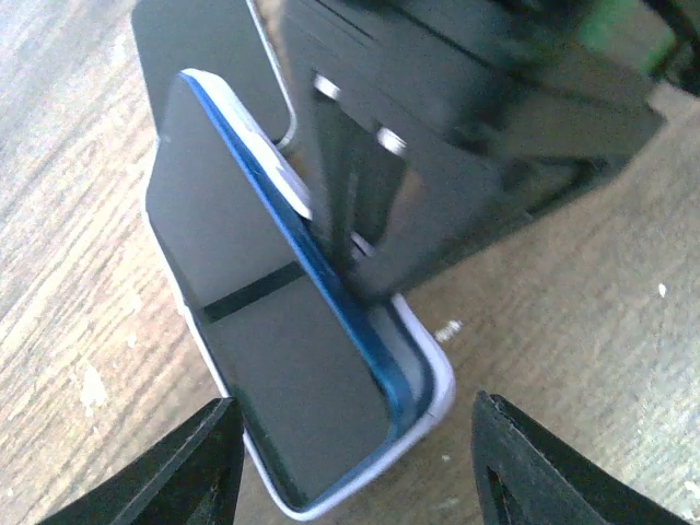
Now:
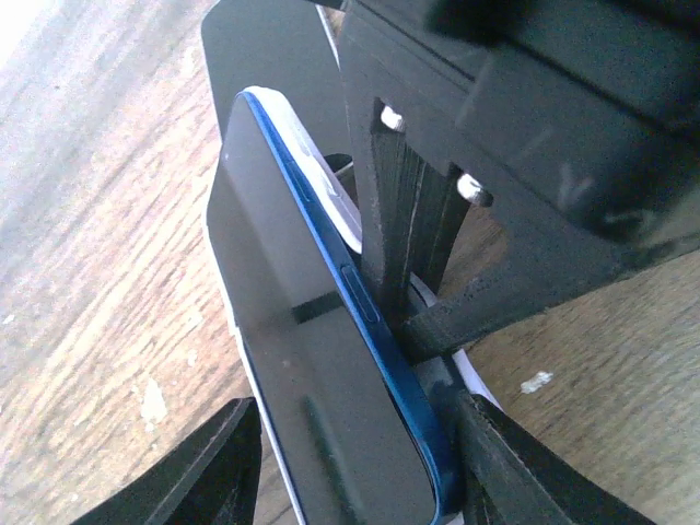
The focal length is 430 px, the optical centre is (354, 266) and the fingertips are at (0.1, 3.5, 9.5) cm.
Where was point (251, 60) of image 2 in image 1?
[182, 46]
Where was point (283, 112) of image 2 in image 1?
[223, 91]
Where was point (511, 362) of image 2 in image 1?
[427, 314]
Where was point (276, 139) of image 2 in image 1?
[218, 117]
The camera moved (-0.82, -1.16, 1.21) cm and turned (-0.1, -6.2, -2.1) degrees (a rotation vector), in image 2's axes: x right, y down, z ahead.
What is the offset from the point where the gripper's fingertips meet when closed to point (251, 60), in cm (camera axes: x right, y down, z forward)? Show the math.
In image 1: (182, 46)
Lens distortion: small, but the point shifts too little to triangulate reliably
Estimated depth ≈ 21.2 cm
Right of the camera = (x - centre x) × depth / focal length = (251 - 354) × 21.2 / 430 = -5.1 cm
Down from the camera = (y - centre y) × depth / focal length = (60 - 266) × 21.2 / 430 = -10.2 cm
From the fingertips = (right, down, depth) - fingertips = (-5.1, -10.2, 21.2) - (0.1, 3.5, 9.5) = (-5.2, -13.7, 11.7) cm
Is that point where the fingertips would close? no
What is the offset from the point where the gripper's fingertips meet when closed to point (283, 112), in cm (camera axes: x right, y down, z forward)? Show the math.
In image 1: (223, 91)
Lens distortion: small
Corrected for the turn = (223, 91) rotated by (0.1, 6.2, 2.1) degrees = (279, 91)
Disparity in y = 91 - 112 = -21 px
Pixels from centre = 91 - 266 = -175 px
Depth = (focal length × move down - pixels from centre × move ahead) / disparity = (430 × (-1.16) - (-175) × 1.21) / (-21) = (-498.8 - (-211.75)) / (-21) = -287.05 / (-21) = 13.7 cm
Right of the camera = (x - centre x) × depth / focal length = (283 - 354) × 13.7 / 430 = -2.3 cm
Down from the camera = (y - centre y) × depth / focal length = (112 - 266) × 13.7 / 430 = -4.9 cm
From the fingertips = (right, down, depth) - fingertips = (-2.3, -4.9, 13.7) - (0.1, 3.5, 9.5) = (-2.4, -8.4, 4.2) cm
Is that point where the fingertips would close? no
